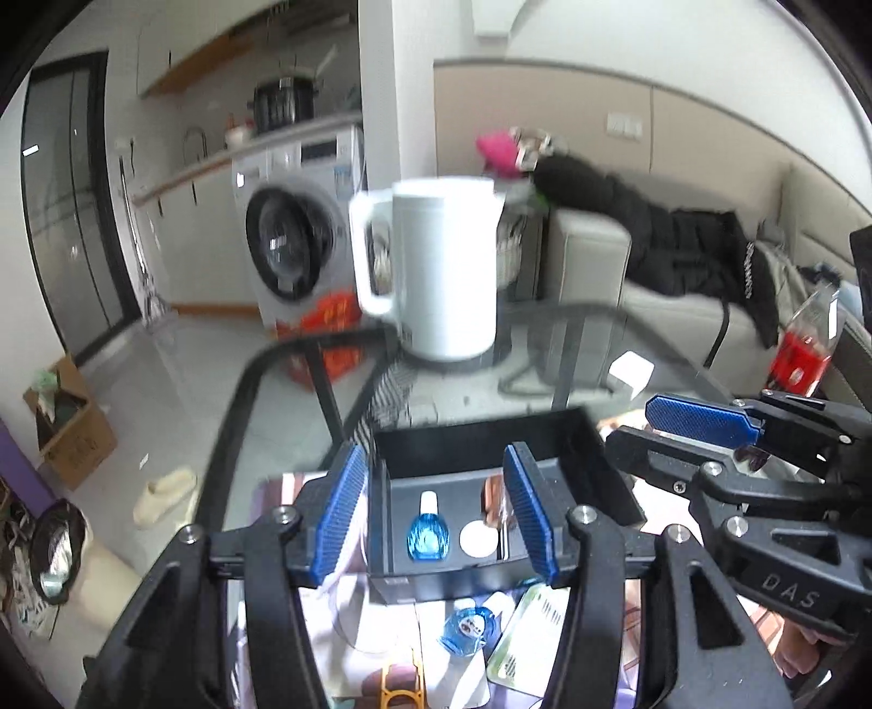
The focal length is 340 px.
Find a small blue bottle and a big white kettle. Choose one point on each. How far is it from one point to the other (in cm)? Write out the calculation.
Small blue bottle: at (428, 533), depth: about 23.4 cm
Big white kettle: at (443, 222), depth: about 35.9 cm
Offset in the image plane: about 29.1 cm
Depth offset = 35.9 - 23.4 = 12.5 cm
Total distance = sqrt(offset in the image plane^2 + depth offset^2) = sqrt(29.1^2 + 12.5^2) = 31.7 cm
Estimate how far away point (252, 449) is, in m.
0.342
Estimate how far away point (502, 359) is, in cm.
45.1
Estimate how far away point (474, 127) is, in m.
1.277
